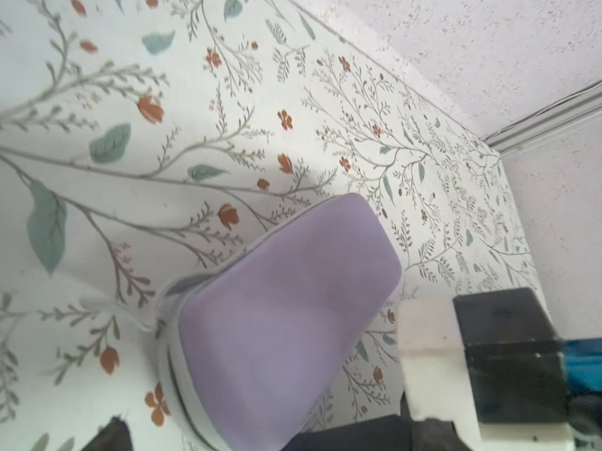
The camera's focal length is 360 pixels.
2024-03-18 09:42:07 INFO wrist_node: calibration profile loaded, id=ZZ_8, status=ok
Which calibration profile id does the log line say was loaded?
The log line says the calibration profile id is ZZ_8.

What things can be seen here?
A patterned surface, a light purple object with rounded corners, black and white gripper parts, and a speckled pale area

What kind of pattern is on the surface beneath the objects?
It has a botanical print of thin branches, green leaves and small reddish flowers.

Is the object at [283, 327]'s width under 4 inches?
Yep

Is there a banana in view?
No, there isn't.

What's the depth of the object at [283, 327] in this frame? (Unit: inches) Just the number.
6.4

